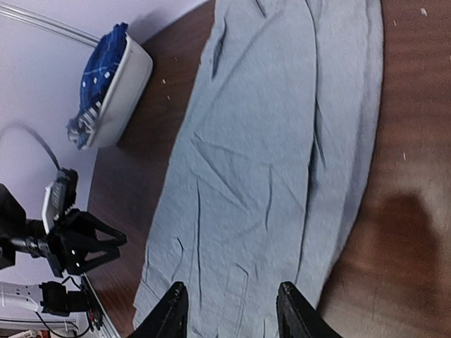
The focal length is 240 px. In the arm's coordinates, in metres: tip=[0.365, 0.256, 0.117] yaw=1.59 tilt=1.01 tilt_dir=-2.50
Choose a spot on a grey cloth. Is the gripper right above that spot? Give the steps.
Grey cloth: pixel (266, 176)
Spot straight below the gripper: (319, 271)
Gap right in the image ≈ -0.038 m
Gap up in the image ≈ 0.081 m
Image right, in the arm's axes = (cos(yaw), sin(yaw)) = (cos(1.59), sin(1.59)) = (-0.019, 1.000)
Image up, in the arm's axes = (-sin(yaw), cos(yaw)) = (-1.000, -0.019)
Move = gap right × image right + gap up × image up = -0.038 × (-0.019, 1.000) + 0.081 × (-1.000, -0.019) = (-0.080, -0.040) m
Goal = tip + move = (0.365, 0.256) + (-0.080, -0.040) = (0.285, 0.216) m
Length of the move = √((-0.080)² + (-0.040)²) = 0.089 m
Lined up (within 0.02 m)? 0.089 ≥ 0.02, so no
